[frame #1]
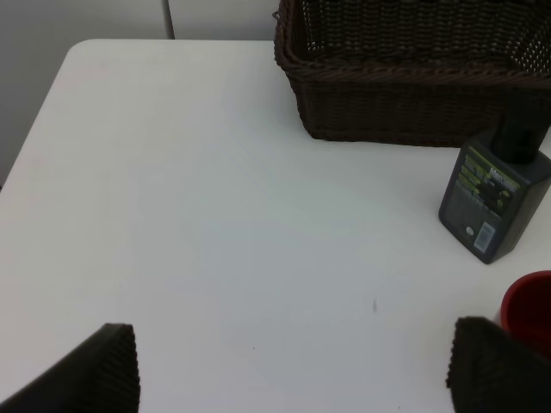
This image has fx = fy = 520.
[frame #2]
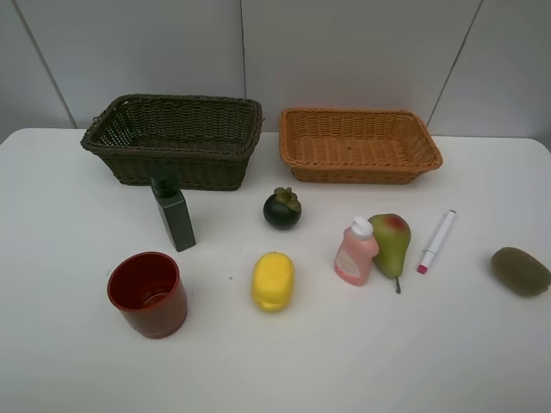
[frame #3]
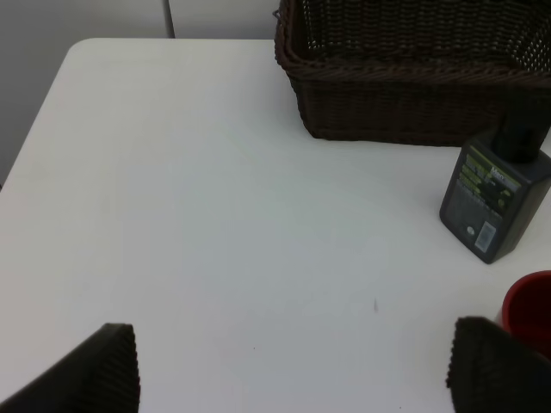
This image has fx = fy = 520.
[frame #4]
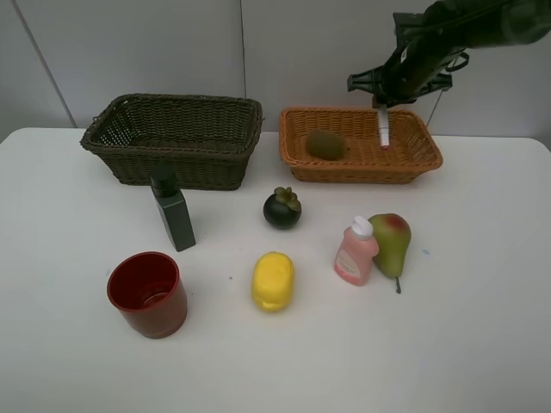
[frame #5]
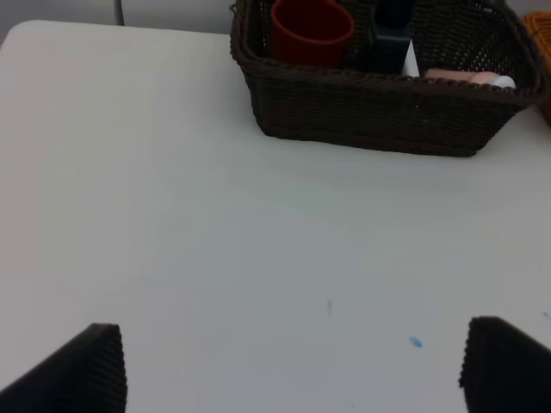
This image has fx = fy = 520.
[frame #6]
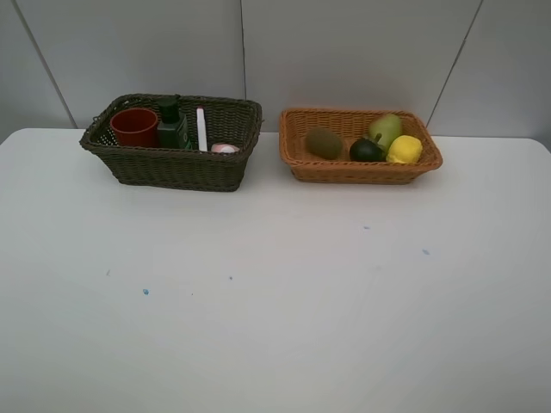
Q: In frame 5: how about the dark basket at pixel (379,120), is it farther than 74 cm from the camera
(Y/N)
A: N
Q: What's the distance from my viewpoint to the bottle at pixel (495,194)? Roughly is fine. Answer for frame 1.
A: 41 cm
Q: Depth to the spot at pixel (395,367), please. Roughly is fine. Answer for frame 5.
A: 39 cm
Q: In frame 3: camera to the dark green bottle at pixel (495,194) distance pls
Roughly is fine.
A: 41 cm
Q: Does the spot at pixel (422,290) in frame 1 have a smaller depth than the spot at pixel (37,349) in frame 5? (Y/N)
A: N
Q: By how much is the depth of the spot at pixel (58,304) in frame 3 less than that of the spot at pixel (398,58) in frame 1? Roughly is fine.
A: 24 cm
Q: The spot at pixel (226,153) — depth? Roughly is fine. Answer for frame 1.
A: 54 cm
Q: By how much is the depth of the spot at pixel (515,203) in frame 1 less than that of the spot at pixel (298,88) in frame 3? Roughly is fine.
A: 10 cm
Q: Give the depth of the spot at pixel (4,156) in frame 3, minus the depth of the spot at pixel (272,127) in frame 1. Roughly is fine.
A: 37 cm
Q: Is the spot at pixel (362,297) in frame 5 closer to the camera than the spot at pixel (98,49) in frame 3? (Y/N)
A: Y
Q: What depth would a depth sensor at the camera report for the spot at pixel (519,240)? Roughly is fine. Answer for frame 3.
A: 47 cm
